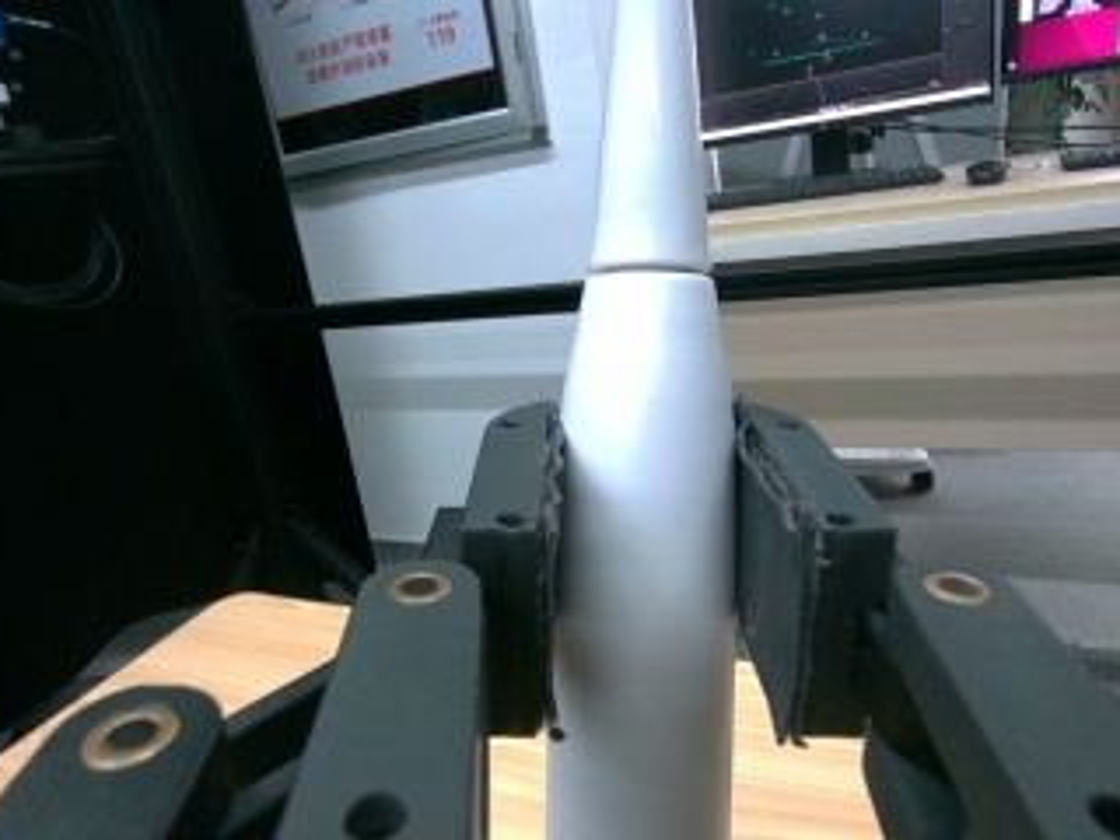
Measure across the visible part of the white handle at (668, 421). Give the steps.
Real size ≈ 2.3 cm
Edges: (563, 418), (731, 423)
Apparent size = √((731 − 563)² + (423 − 418)²) = 168 px
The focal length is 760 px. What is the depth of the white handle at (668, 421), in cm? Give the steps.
Distance = focal length × real size / apparent size = 760 × 2.3 / 168 = 10.4 cm
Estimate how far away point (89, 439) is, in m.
1.313
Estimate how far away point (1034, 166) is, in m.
1.240
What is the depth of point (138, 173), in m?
1.283
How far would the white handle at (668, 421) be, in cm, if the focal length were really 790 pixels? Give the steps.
Distance = focal length × real size / apparent size = 790 × 2.3 / 168 = 10.8 cm
